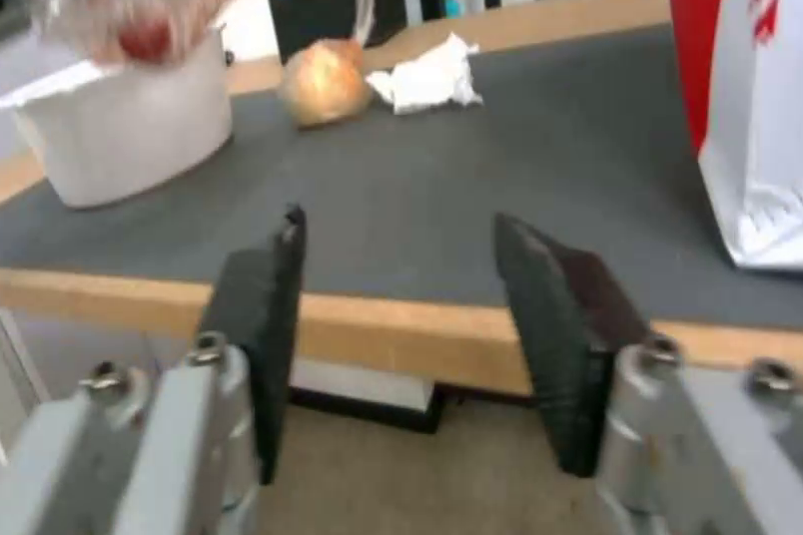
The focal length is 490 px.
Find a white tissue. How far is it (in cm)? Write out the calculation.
Location: (433, 79)
Opposite edges: (368, 81), (470, 68)
Size in the image = √((470 − 368)² + (81 − 68)²) = 103 px
True size ≈ 10.0 cm
Depth = focal length × true size ÷ size in the image = 490 × 10.0 ÷ 103 = 47.6 cm
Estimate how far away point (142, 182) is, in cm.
47.1
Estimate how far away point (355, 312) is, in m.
0.246
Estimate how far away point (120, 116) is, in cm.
44.0
